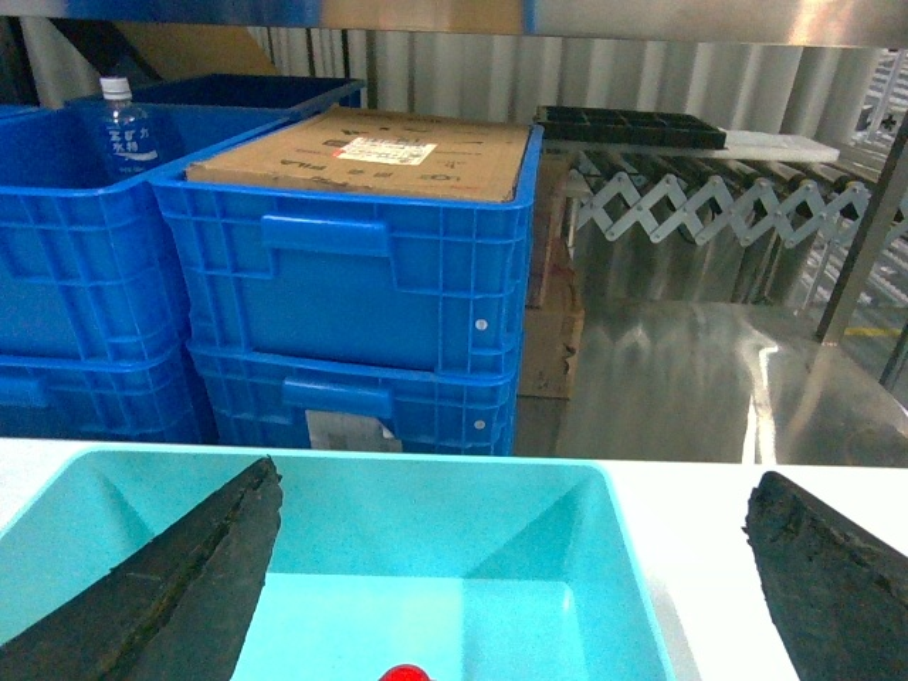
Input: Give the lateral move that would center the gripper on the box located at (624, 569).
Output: 2.8 inches right or so.
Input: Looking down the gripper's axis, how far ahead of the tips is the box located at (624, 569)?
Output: That'd be 4.7 inches.
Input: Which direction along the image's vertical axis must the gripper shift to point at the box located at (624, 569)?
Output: It has to go down to point at the box located at (624, 569).
